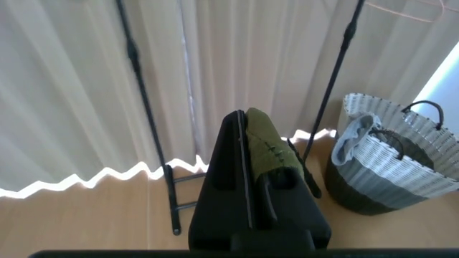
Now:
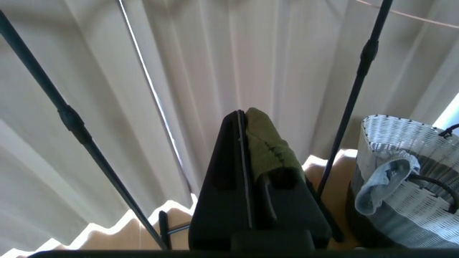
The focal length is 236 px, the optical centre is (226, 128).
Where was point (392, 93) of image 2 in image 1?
[371, 79]
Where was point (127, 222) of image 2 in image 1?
[137, 172]
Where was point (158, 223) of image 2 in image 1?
[164, 176]
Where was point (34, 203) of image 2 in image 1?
[67, 138]
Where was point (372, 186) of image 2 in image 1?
[345, 140]
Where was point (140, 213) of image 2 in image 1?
[160, 148]
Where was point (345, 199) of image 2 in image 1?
[325, 167]
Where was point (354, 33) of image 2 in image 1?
[342, 21]
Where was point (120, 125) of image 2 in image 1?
[150, 75]
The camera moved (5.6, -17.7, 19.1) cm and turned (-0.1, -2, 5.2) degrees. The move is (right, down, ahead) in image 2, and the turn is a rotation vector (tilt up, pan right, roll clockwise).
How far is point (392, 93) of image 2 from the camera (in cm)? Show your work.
Match in image 1: (371, 79)
Lens distortion: small
With the camera's turn undone = (371, 79) rotated by (0.1, 2, -5.2) degrees = (377, 64)
Disparity in y = 64 - 93 = -29 px
Pixels from centre = 64 - 128 = -64 px
Depth = (focal length * move down - pixels from centre * move ahead) / disparity = (236 * (-17.7) - (-64) * 19.1) / (-29) = (-4177.2 - (-1222.4)) / (-29) = -2954.8 / (-29) = 101.9 cm
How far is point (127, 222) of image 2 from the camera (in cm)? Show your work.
Match in image 1: (137, 172)
Lens distortion: small
With the camera's turn undone = (137, 172) rotated by (0.1, 2, -5.2) degrees = (151, 178)
Disparity in y = 178 - 222 = -44 px
Pixels from centre = 178 - 128 = 50 px
Depth = (focal length * move down - pixels from centre * move ahead) / disparity = (236 * (-17.7) - 50 * 19.1) / (-44) = (-4177.2 - 955) / (-44) = -5132.2 / (-44) = 116.6 cm
